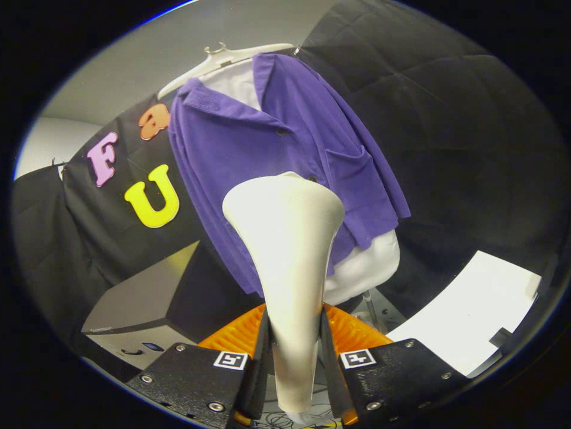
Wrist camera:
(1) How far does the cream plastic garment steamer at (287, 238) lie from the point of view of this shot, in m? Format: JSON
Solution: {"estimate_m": 0.122}
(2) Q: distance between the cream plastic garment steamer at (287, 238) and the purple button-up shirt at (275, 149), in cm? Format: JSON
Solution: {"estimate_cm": 27.9}
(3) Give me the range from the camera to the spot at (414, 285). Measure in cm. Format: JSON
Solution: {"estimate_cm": 90.8}
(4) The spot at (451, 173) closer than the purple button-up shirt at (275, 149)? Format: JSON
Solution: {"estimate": false}
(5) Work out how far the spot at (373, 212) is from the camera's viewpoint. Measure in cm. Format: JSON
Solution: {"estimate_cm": 37.5}
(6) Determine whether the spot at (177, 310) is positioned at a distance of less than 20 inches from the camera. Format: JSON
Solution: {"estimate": true}
